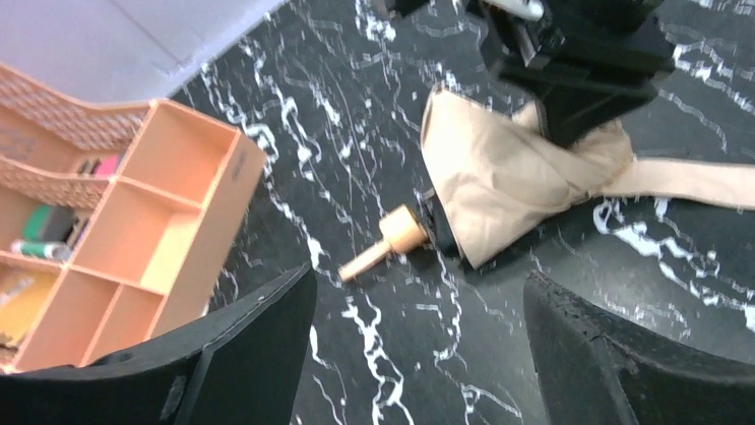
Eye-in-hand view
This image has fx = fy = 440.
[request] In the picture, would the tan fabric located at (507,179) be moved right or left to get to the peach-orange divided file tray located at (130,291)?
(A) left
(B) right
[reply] (A) left
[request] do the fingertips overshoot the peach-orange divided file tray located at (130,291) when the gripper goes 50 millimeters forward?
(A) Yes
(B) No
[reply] (B) No
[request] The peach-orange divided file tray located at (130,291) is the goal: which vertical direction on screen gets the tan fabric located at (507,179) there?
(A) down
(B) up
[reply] (A) down
